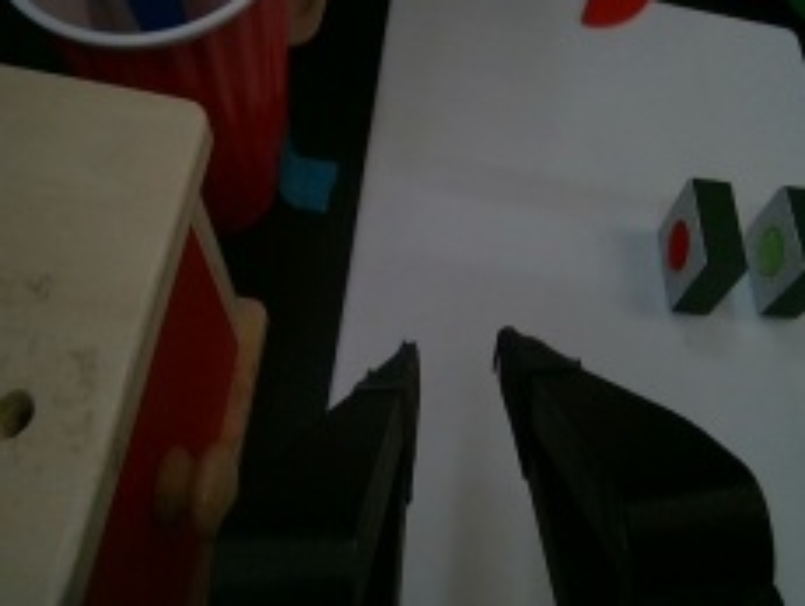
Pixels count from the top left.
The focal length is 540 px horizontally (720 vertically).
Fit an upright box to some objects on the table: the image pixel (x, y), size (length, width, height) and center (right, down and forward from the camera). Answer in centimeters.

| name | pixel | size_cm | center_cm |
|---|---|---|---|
| green round object | [771, 246] | [1.6, 0.4, 2.6] | [17.2, -1.7, 24.3] |

